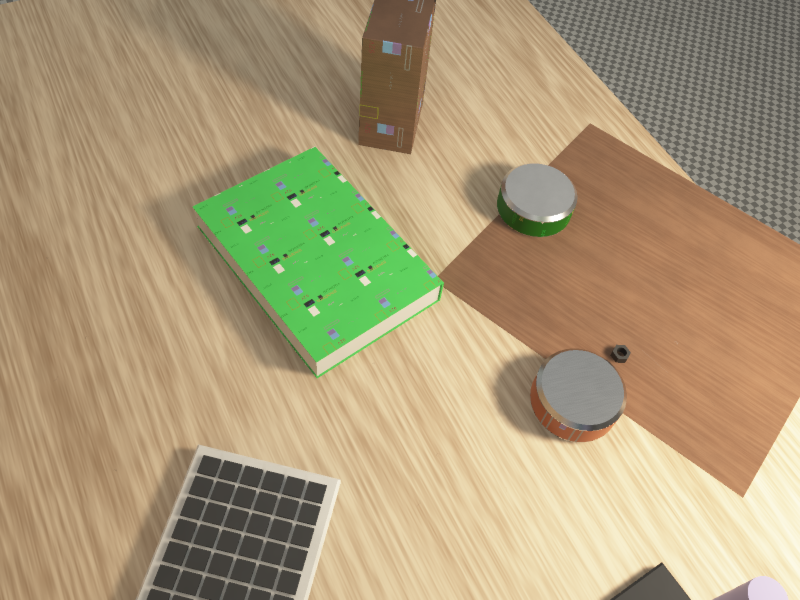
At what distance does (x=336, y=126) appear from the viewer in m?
0.905

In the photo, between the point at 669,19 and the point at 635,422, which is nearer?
the point at 635,422

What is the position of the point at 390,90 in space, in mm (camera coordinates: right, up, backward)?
(-10, 227, -813)

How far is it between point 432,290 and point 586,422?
0.196 meters

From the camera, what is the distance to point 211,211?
779mm

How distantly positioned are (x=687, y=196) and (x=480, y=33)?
0.359 metres

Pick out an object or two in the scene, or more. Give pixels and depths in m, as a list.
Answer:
- box (394, 72): 0.792 m

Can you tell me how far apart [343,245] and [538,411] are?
25.5 cm

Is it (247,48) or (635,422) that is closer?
(635,422)

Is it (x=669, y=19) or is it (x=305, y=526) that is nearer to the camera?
(x=305, y=526)

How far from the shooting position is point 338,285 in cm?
74.0

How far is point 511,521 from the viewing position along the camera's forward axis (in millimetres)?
658

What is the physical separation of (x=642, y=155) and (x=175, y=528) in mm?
672

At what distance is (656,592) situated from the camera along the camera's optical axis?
619 millimetres

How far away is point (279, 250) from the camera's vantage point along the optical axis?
2.486 ft

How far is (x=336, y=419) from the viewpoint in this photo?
698 millimetres

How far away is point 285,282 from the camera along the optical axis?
737 millimetres

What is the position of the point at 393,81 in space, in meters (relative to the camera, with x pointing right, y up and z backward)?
(-0.007, 0.233, -0.802)
